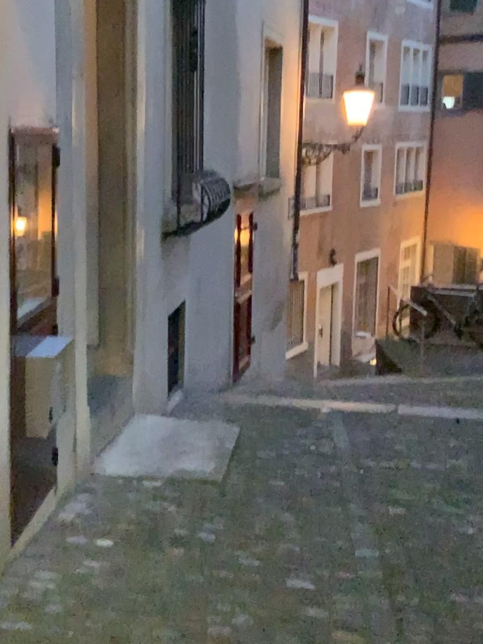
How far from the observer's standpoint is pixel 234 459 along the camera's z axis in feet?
15.6

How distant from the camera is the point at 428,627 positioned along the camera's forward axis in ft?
10.0

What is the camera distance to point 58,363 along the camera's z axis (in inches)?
149

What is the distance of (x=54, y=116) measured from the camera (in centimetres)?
365

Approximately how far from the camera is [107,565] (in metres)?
3.39

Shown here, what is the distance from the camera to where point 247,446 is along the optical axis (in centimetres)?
500

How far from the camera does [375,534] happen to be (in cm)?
389

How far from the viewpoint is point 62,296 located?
12.6ft

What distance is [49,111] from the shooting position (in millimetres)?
3594
